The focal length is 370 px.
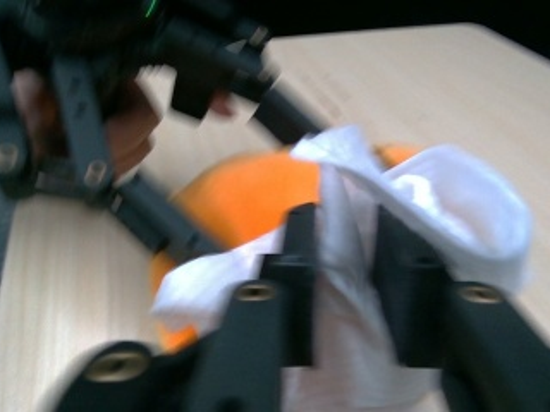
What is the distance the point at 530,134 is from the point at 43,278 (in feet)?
1.34

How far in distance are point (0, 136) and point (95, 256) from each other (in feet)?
0.44

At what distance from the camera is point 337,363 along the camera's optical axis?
86mm

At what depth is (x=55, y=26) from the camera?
0.434 feet

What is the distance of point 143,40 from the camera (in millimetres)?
154

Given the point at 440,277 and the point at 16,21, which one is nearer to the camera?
the point at 440,277

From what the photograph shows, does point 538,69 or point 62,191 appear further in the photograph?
point 538,69

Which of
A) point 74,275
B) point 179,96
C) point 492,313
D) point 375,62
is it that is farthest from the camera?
point 375,62

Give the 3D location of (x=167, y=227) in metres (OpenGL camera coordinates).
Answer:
(-0.033, -0.007, -0.119)

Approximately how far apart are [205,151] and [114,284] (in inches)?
5.21

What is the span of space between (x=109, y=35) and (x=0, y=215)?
128.1 cm

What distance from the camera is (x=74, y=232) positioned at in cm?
24.7

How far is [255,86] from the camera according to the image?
0.538 feet

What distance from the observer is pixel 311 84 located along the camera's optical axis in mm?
398

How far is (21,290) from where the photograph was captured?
216 mm

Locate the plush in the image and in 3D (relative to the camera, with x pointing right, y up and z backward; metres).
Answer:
[246, 198], at (-0.008, 0.002, -0.118)

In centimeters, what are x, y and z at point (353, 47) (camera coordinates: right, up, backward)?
(10.2, 20.7, -47.7)

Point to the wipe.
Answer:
[451,206]

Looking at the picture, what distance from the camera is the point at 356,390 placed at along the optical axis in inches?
3.45
